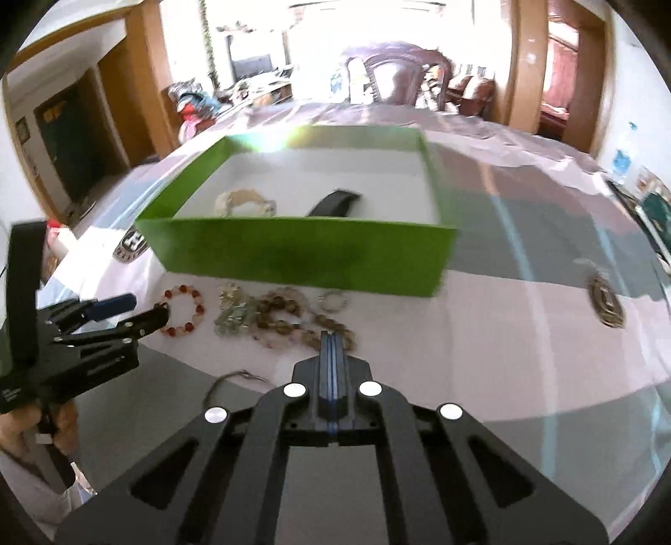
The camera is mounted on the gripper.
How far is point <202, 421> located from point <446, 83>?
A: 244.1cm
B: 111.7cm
B
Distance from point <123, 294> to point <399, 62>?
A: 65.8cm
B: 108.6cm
B
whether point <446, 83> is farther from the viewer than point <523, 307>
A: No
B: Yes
B
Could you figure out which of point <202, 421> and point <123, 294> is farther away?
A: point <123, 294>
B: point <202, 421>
A
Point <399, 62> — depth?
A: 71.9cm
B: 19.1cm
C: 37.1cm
A
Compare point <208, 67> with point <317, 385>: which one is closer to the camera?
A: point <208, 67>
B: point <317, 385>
B
